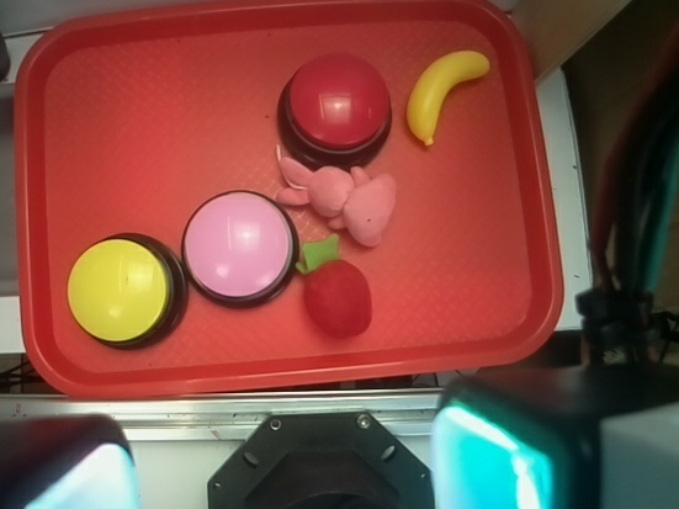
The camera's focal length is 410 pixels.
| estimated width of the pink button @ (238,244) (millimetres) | 80 |
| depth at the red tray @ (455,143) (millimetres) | 320 |
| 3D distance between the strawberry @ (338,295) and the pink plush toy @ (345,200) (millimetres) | 67 |
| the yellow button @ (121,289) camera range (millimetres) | 277 |
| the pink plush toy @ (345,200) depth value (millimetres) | 285 |
